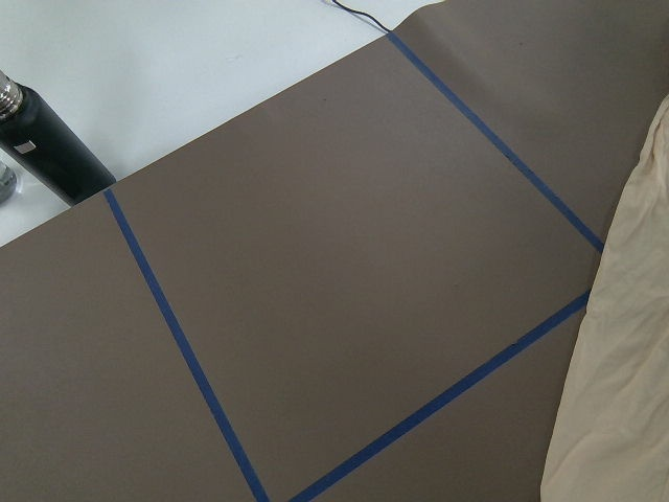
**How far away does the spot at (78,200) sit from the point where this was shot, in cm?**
63.2 cm

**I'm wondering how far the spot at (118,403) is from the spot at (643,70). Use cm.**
68.4 cm

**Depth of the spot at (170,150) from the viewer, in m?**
0.711 m

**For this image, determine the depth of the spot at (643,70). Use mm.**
570 mm

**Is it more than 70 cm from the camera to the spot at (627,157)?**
No

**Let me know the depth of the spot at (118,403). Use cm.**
46.8 cm

